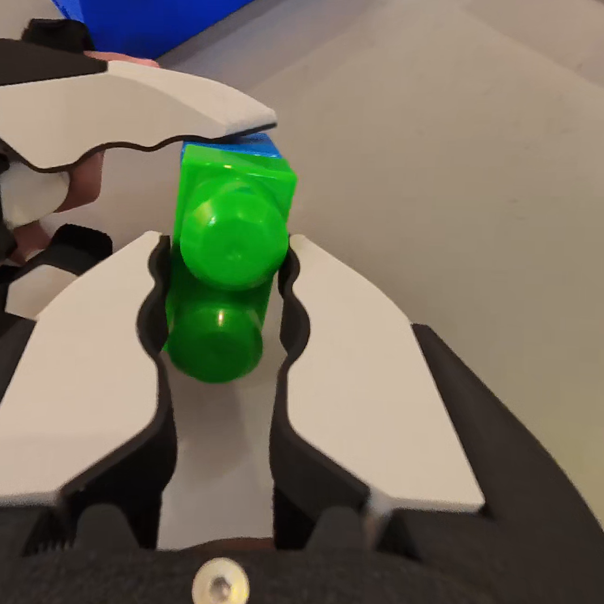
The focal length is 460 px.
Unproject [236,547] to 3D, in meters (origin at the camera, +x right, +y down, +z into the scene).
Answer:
(-0.033, 0.114, 0.219)

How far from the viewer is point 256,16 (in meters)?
0.38

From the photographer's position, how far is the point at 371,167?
0.30m

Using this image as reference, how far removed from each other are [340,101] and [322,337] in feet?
0.92

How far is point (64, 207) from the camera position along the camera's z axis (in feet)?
0.65

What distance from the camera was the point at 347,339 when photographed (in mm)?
92

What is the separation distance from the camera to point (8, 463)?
6.1 cm

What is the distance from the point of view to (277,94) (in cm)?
33.5

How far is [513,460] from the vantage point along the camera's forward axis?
0.247 feet

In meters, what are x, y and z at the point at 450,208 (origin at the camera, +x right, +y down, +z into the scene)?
(0.083, -0.057, 0.284)

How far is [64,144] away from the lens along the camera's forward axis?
0.13 m

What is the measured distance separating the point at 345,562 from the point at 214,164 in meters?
0.09

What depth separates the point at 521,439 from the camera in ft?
0.26

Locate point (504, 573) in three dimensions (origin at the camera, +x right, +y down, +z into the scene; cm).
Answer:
(2.3, 3.2, 6.1)
